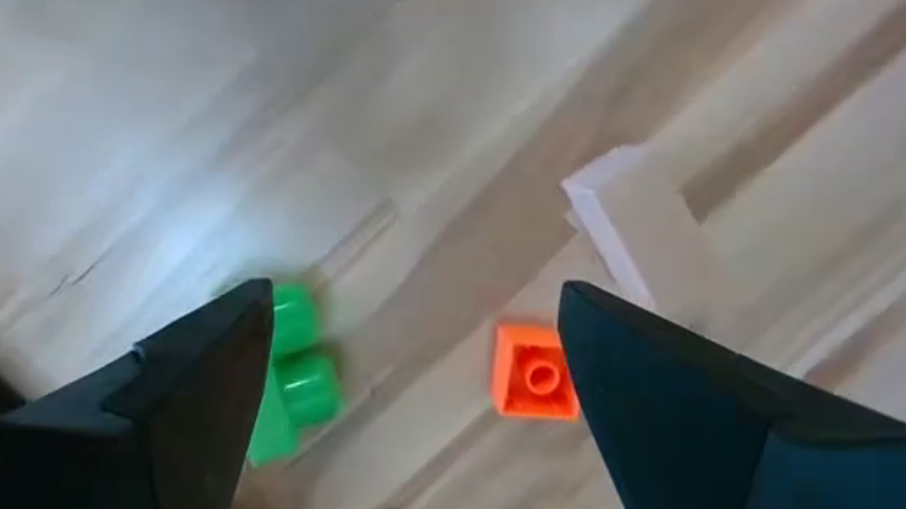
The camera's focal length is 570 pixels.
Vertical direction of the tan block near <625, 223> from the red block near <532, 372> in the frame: up
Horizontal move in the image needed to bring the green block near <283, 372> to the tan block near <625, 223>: right.
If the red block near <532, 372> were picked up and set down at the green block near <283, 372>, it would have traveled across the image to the left.
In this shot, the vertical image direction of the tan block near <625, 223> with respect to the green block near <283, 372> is up.
